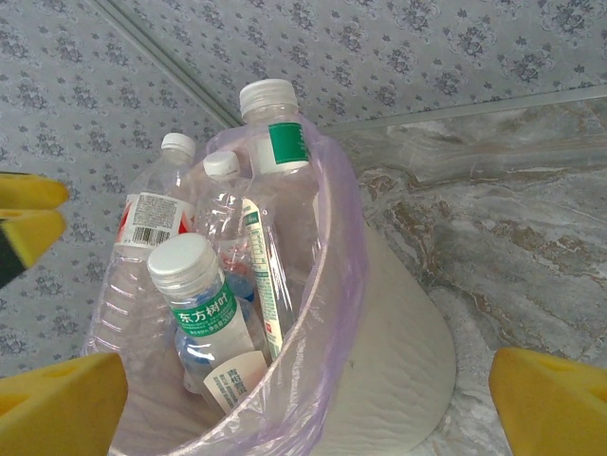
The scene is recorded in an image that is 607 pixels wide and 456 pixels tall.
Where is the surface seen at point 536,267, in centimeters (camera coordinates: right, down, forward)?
(26.3, 4.4, 41.7)

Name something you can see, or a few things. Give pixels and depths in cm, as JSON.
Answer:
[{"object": "thin translucent pink bag", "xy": [341, 247], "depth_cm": 21.2}]

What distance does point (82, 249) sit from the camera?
2.424ft

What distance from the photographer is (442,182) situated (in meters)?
0.55

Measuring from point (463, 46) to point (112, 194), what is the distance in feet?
2.30

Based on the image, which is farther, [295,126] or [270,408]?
[295,126]

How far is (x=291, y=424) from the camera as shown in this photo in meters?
0.19

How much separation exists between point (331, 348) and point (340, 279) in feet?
0.13

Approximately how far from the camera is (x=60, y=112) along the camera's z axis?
0.69 m

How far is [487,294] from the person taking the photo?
1.430 ft

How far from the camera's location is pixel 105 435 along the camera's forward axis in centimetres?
8.5

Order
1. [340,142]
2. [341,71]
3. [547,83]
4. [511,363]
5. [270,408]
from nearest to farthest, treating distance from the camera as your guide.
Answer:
[511,363] < [270,408] < [547,83] < [341,71] < [340,142]

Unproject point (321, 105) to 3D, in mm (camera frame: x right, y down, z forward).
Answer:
(36, -257, 778)

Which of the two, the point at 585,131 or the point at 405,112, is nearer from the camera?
the point at 585,131

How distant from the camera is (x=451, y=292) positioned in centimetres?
46.2

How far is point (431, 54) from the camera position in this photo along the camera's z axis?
0.56 meters

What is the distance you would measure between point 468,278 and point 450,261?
0.109 ft

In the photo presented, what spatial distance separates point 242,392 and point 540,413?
0.703ft
